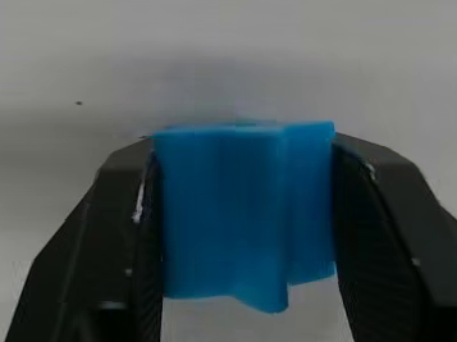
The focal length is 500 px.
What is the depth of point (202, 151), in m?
0.084
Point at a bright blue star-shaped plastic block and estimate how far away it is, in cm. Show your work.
Position in the image: (248, 209)
Edges: (244, 124), (249, 306)
Size in the image = sqrt((249 - 244)**2 + (306 - 124)**2) = 182 px
True size ~ 3.0 cm
Depth = focal length * true size / size in the image = 500 * 3.0 / 182 = 8.2 cm
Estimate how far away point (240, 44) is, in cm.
10.6
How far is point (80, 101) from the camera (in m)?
0.103
